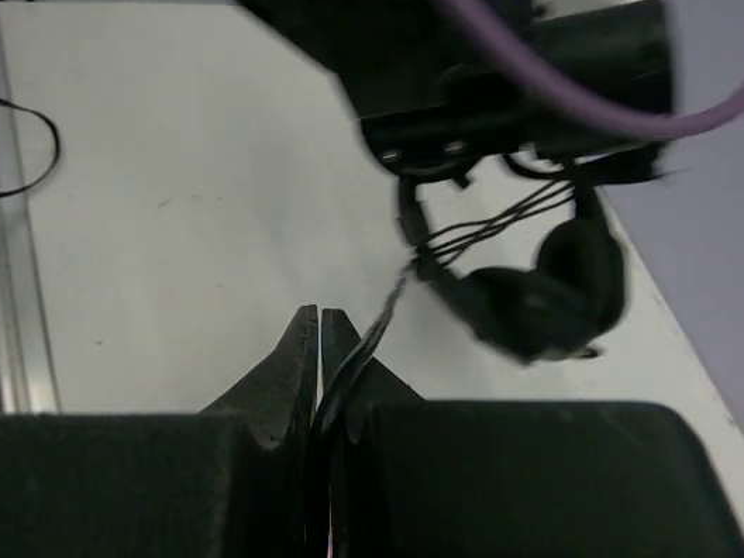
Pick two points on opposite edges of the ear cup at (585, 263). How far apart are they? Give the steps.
True size ≈ 7.3 cm
Edges: (553, 231), (625, 302)
Size in the image = √((625 − 553)² + (302 − 231)²) = 101 px
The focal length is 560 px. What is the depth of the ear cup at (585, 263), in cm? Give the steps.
Distance = focal length × true size ÷ size in the image = 560 × 7.3 ÷ 101 = 40.5 cm
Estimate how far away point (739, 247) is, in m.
0.613
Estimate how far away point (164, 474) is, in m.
0.031
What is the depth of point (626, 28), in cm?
18.4
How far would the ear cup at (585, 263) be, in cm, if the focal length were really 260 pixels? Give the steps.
Distance = focal length × true size ÷ size in the image = 260 × 7.3 ÷ 101 = 18.8 cm
